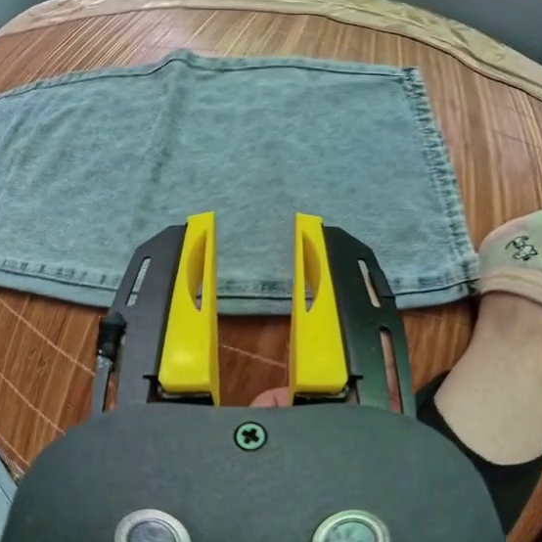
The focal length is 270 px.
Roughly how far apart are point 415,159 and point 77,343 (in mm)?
315

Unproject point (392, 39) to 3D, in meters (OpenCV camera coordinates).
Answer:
(0.171, -0.299, 0.256)

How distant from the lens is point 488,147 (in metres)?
0.21

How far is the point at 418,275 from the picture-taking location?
18.3 cm

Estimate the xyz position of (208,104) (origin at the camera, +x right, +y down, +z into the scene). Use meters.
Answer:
(-0.059, -0.156, 0.221)

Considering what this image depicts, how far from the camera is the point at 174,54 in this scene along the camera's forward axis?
0.24 metres

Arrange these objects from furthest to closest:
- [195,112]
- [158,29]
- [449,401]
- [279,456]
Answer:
1. [158,29]
2. [195,112]
3. [449,401]
4. [279,456]

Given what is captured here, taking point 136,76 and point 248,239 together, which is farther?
point 136,76

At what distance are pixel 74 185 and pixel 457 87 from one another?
0.44 meters

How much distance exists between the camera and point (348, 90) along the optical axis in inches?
8.87

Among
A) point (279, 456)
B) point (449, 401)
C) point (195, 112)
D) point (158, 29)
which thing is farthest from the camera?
point (158, 29)

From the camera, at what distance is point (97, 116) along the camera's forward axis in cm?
22.1

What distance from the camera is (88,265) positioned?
183mm

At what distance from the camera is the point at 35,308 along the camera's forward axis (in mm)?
177

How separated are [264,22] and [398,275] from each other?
35.2 cm

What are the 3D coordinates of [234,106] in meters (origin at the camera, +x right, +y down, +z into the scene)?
(-0.034, -0.152, 0.220)

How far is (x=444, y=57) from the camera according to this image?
0.25 metres

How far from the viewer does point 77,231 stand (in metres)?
0.19

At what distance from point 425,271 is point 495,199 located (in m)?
0.12

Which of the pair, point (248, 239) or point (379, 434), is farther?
point (248, 239)

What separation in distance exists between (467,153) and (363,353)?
0.845 feet

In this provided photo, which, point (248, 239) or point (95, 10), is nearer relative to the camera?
point (248, 239)

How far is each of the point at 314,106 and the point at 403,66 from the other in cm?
14.9
